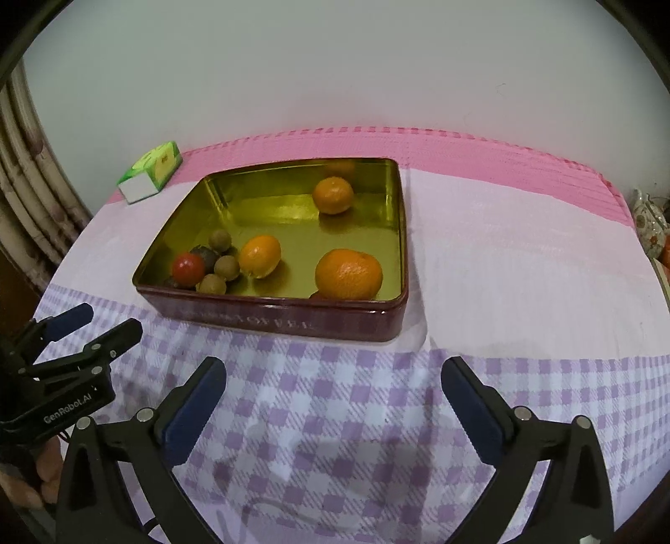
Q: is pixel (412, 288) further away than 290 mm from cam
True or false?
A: False.
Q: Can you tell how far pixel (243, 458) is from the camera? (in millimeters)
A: About 141 mm.
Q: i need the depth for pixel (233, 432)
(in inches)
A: About 6.0 in.
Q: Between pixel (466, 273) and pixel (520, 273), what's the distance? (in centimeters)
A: About 6.2 cm.
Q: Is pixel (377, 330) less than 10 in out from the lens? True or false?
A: True.
